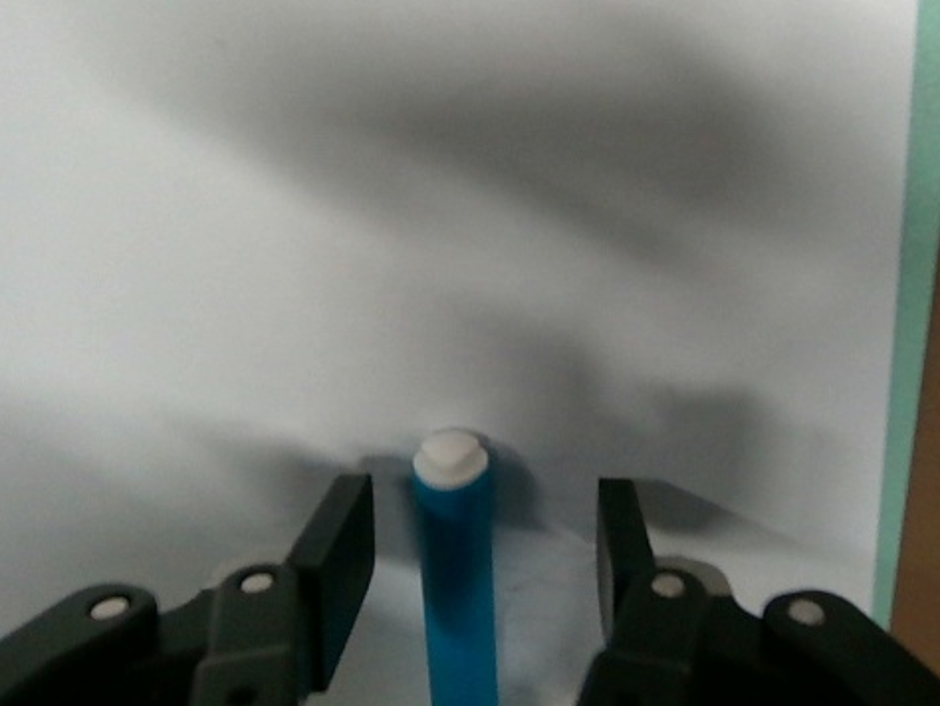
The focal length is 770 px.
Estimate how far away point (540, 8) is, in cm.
13.7
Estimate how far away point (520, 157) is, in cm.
14.5
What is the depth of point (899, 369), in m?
0.15
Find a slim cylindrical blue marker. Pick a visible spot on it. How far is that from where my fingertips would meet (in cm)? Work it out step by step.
Where the fingertips would meet: at (490, 522), depth ≈ 16.4 cm
Slim cylindrical blue marker: at (449, 467), depth ≈ 15.3 cm
Forward = object depth - fingertip depth = 15.3 - 16.4 = -1.1 cm
Right of the fingertips ≈ -0.7 cm
Down from the fingertips ≈ -1.5 cm
Straight-line distance = sqrt(forward^2 + right^2 + down^2) = sqrt((-1.1)^2 + (-0.7)^2 + (-1.5)^2) = 2.0 cm
